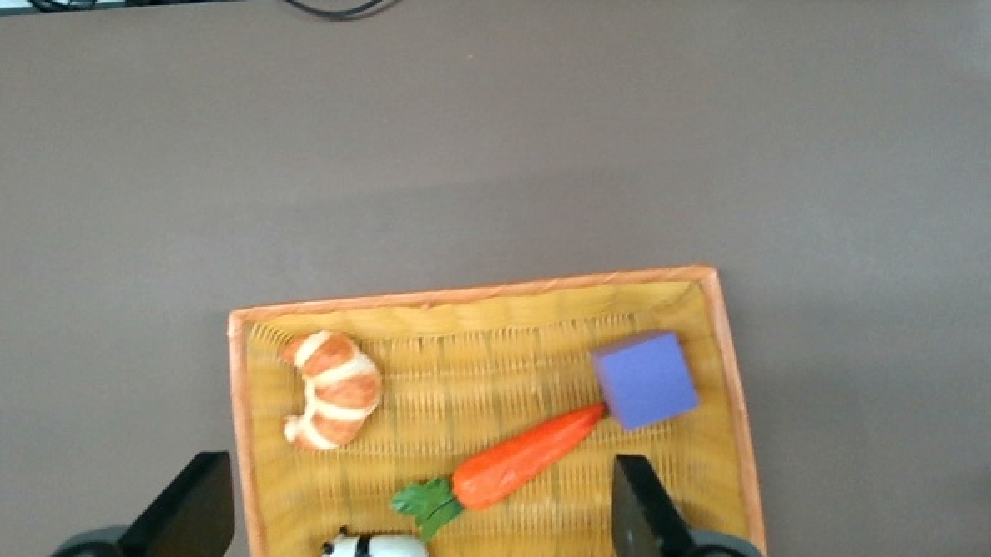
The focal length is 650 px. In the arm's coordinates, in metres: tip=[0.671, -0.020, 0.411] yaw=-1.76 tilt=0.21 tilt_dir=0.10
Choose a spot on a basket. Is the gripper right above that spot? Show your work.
Basket: pixel (481, 362)
Spot straight below the gripper: (481, 369)
Offset right in the picture ≈ 0.000 m
Offset up in the picture ≈ 0.006 m
Picture right, in the arm's axes = (cos(yaw), sin(yaw)) = (cos(-1.76), sin(-1.76)) = (-0.188, -0.982)
Picture up, in the arm's axes = (-sin(yaw), cos(yaw)) = (0.982, -0.188)
Move = offset right × picture right + offset up × picture up = 0.000 × (-0.188, -0.982) + 0.006 × (0.982, -0.188) = (0.006, -0.001) m
New position = tip + move = (0.671, -0.020) + (0.006, -0.001) = (0.677, -0.021) m
Distance to move = √(0.006² + (-0.001)²) = 0.006 m
Lined up (within 0.02 m)? 0.006 < 0.02, so yes
